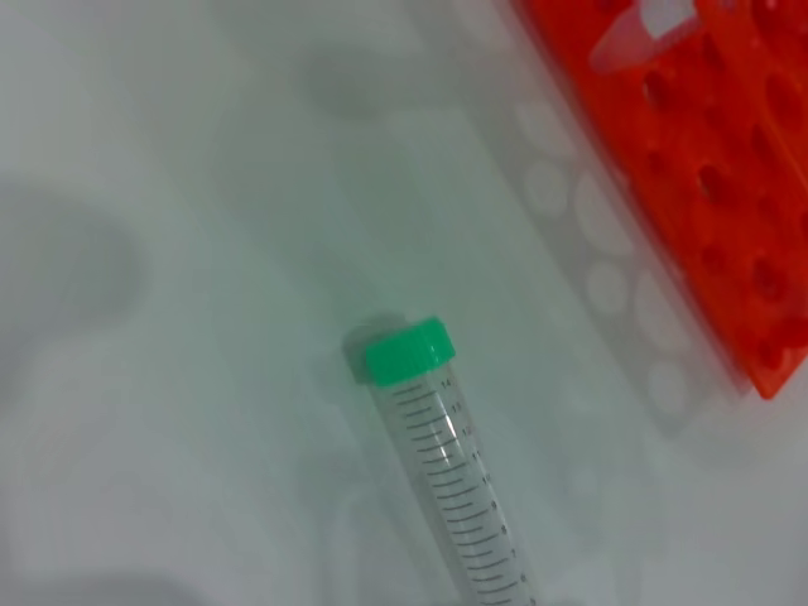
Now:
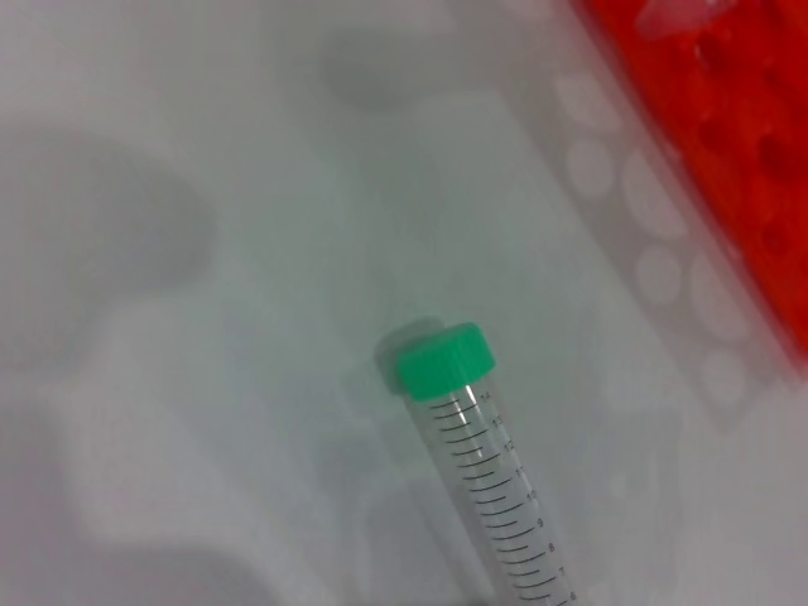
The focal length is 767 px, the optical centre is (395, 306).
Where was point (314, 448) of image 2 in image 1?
[283, 429]
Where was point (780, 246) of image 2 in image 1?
[719, 268]
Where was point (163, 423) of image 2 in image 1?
[141, 396]
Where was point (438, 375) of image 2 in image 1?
[402, 362]
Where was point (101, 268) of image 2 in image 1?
[89, 248]
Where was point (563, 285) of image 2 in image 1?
[520, 292]
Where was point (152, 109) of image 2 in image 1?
[143, 106]
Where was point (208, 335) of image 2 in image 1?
[187, 316]
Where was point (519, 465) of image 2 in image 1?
[475, 450]
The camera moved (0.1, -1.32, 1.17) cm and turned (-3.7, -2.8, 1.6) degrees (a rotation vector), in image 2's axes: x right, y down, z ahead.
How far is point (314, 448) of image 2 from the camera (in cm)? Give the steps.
Match in image 1: (283, 429)
Lens distortion: small
Corrected for the turn = (283, 429) rotated by (3.7, 2.8, -1.6) degrees = (325, 381)
Shift in y = 381 - 448 = -67 px
Pixels from centre = 381 - 306 = 75 px
Depth = (focal length * move down - pixels from centre * move ahead) / shift = (767 * (-1.32) - 75 * 1.17) / (-67) = (-1012.44 - 87.75) / (-67) = -1100.19 / (-67) = 16.4 cm
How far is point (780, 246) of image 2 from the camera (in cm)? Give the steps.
Match in image 1: (719, 268)
Lens distortion: small
Corrected for the turn = (719, 268) rotated by (3.7, 2.8, -1.6) degrees = (764, 207)
Shift in y = 207 - 246 = -39 px
Pixels from centre = 207 - 306 = -99 px
Depth = (focal length * move down - pixels from centre * move ahead) / shift = (767 * (-1.32) - (-99) * 1.17) / (-39) = (-1012.44 - (-115.83)) / (-39) = -896.61 / (-39) = 23.0 cm
